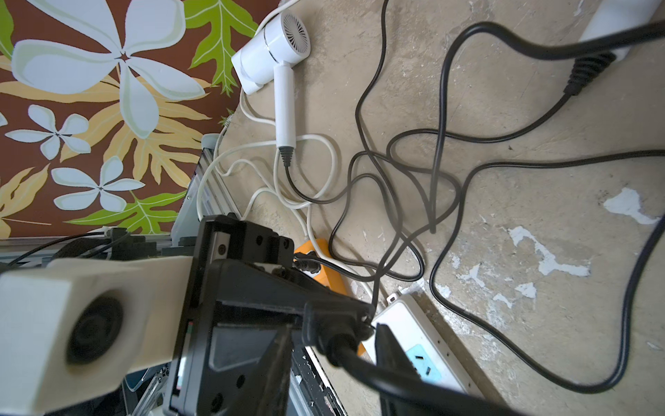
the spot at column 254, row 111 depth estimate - 19 inches
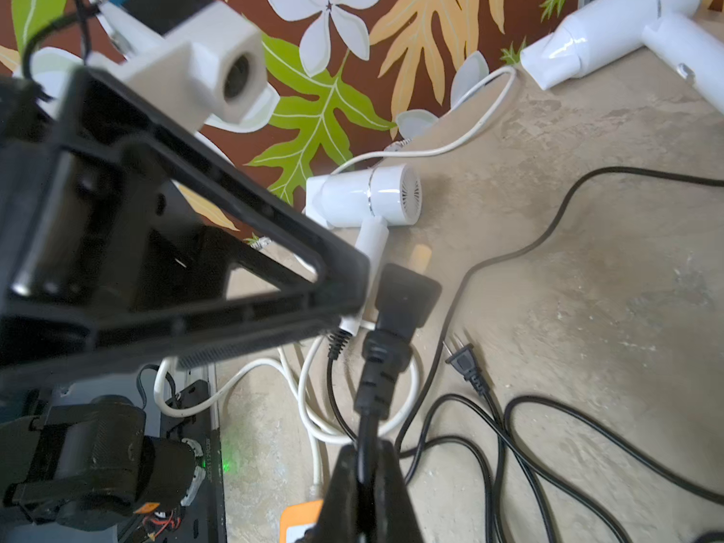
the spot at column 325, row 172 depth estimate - 21 inches
